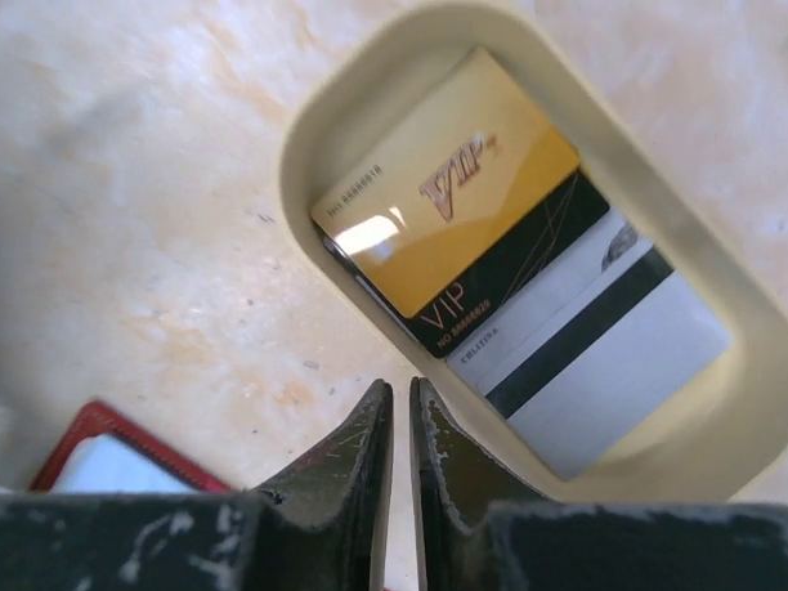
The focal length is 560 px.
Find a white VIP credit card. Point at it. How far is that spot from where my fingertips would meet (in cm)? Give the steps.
Where the fingertips would meet: pixel (401, 389), depth: about 14.9 cm
White VIP credit card: pixel (607, 334), depth: about 21.7 cm
Forward = object depth - fingertip depth = 21.7 - 14.9 = 6.8 cm
Right of the fingertips: about 7.8 cm
Down from the fingertips: about -1.2 cm
Total distance = sqrt(forward^2 + right^2 + down^2) = sqrt(6.8^2 + 7.8^2 + (-1.2)^2) = 10.4 cm
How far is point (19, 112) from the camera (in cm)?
21.4
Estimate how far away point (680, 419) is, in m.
0.222
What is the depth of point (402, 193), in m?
0.198
